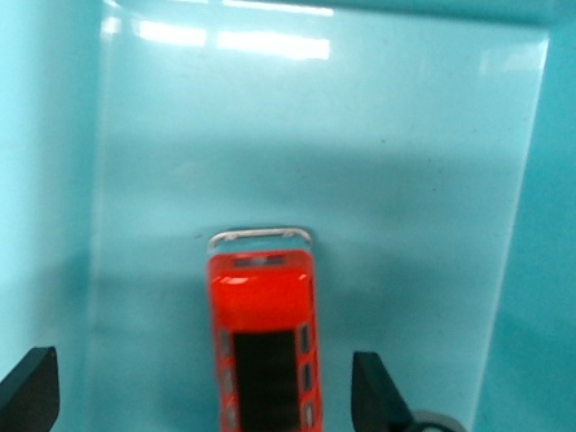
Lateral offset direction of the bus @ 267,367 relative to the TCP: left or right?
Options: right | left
right
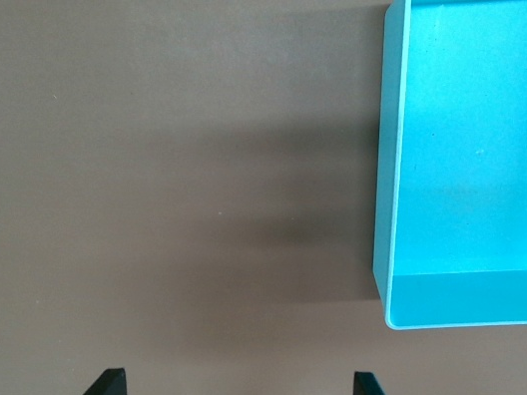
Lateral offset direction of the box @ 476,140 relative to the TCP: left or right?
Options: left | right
right
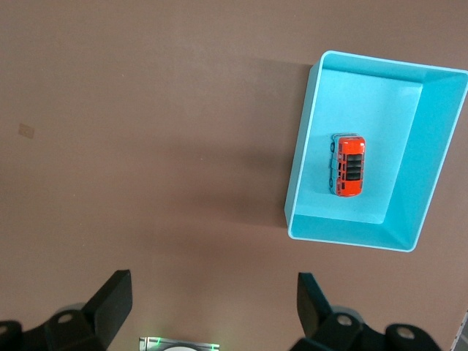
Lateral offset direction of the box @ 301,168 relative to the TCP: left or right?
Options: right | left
right
